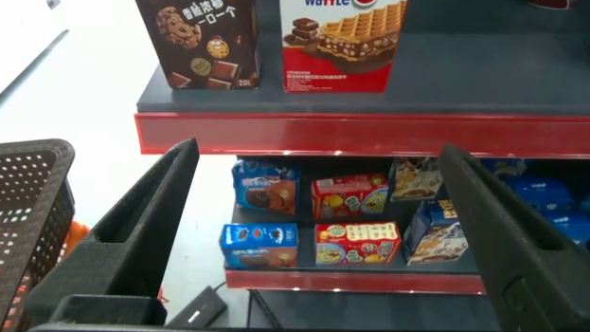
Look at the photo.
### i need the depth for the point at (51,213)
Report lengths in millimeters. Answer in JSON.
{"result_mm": 311}

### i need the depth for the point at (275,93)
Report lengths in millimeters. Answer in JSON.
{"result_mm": 289}

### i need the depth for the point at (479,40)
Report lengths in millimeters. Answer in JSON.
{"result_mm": 361}

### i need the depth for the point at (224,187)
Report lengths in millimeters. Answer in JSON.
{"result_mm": 1239}

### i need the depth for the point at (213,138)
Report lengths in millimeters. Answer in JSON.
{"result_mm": 287}

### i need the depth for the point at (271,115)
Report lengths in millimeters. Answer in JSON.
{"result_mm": 275}

